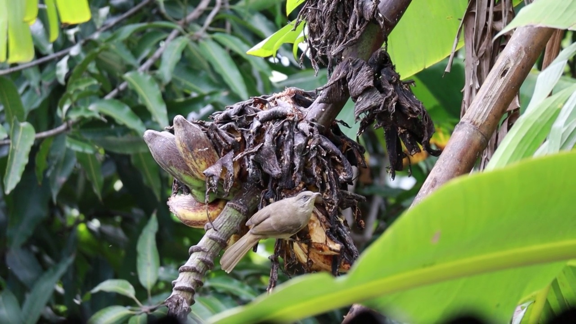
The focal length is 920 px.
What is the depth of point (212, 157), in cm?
144.6
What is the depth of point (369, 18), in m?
1.502
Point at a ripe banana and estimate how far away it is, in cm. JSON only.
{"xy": [194, 146], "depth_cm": 143.5}
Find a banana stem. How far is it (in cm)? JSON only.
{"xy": [209, 250], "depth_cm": 135.3}
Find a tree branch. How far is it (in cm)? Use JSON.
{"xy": [487, 108], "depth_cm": 155.1}
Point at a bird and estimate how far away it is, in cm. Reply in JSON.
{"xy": [272, 225], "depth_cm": 139.0}
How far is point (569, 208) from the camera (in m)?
1.218
